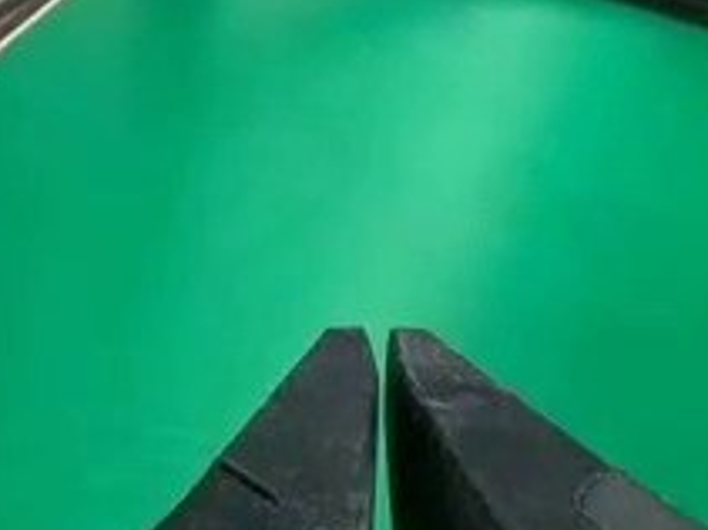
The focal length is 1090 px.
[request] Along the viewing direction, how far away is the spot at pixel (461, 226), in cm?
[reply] It's 51.6 centimeters away.
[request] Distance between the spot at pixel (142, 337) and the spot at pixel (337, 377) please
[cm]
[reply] Just about 34.0 centimeters.
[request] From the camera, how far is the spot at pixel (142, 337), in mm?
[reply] That's 424 millimeters.
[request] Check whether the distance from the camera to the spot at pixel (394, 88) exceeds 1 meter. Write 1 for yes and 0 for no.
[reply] 0
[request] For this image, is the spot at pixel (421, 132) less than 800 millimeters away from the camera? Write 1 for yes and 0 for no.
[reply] 1
